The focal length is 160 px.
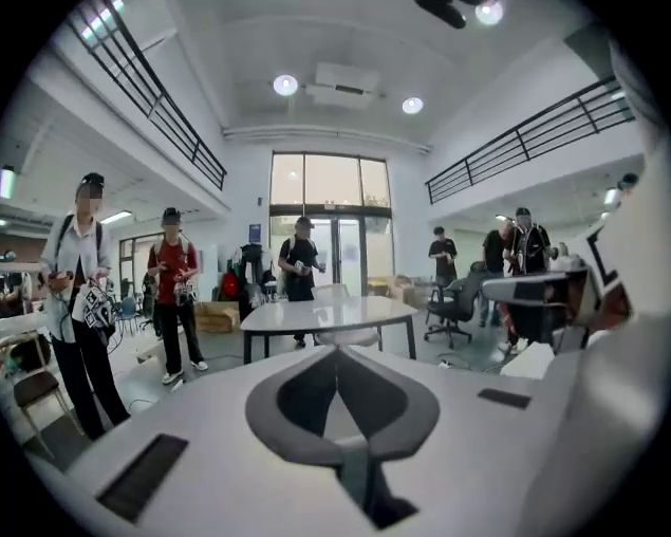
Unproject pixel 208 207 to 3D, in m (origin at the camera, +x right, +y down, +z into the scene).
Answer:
(-2.675, -1.284, 2.724)

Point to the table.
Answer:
[324,311]

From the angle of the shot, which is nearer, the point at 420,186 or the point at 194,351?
the point at 194,351

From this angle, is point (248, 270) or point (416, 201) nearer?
point (248, 270)

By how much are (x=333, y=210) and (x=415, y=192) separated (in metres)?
2.825

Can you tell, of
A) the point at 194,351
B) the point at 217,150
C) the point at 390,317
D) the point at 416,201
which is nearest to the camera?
the point at 390,317

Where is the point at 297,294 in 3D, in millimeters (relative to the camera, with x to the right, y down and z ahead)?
(-476, 325, 1951)

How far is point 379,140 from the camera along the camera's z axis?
4.022 meters

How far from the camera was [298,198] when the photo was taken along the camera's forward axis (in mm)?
4221

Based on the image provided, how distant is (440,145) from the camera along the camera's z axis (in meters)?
3.869

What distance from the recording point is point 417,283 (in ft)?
13.758

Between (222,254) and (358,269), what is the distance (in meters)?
3.709

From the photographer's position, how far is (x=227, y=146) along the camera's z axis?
350.4 centimetres

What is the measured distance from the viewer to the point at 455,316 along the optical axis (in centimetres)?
176.6

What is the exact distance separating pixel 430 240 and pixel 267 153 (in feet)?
18.615

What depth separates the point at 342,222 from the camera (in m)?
4.478

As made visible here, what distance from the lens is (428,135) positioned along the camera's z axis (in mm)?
4236

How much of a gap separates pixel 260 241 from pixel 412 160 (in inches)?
220.30
